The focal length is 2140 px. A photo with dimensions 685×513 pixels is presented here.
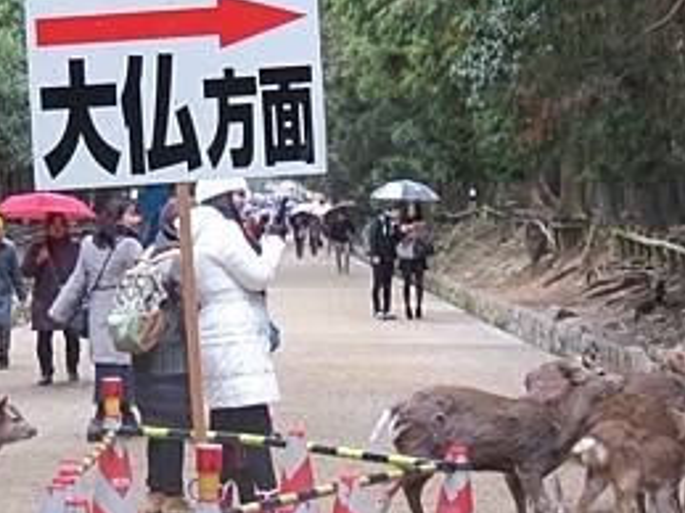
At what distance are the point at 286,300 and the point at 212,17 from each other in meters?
30.2

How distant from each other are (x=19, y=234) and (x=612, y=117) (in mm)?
21295

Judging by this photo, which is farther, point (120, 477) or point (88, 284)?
point (88, 284)

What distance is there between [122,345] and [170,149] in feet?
10.1

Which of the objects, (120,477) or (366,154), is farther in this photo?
(366,154)

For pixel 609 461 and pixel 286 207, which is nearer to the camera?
pixel 609 461

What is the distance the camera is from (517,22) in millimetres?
20892

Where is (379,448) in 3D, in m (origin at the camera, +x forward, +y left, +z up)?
(12.13, -0.21, -1.09)

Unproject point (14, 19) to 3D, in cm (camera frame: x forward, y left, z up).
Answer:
(3862, 585, 423)

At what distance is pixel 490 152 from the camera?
4146 cm

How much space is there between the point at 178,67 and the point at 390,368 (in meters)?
14.3

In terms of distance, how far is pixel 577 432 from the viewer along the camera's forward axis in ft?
34.8

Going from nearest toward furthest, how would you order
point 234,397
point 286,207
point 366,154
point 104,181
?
point 104,181, point 234,397, point 366,154, point 286,207

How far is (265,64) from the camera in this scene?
353 inches

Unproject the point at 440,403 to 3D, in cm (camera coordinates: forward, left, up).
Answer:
(1053, -48, -72)

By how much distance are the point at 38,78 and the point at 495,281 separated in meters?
33.9

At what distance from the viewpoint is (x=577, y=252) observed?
39317mm

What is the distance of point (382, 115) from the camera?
53.3 metres

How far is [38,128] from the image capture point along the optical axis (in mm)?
8796

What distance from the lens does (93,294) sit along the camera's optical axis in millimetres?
17194

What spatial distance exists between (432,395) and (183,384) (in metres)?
2.06

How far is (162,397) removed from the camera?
12.2 metres

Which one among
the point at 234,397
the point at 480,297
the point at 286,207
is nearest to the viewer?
the point at 234,397
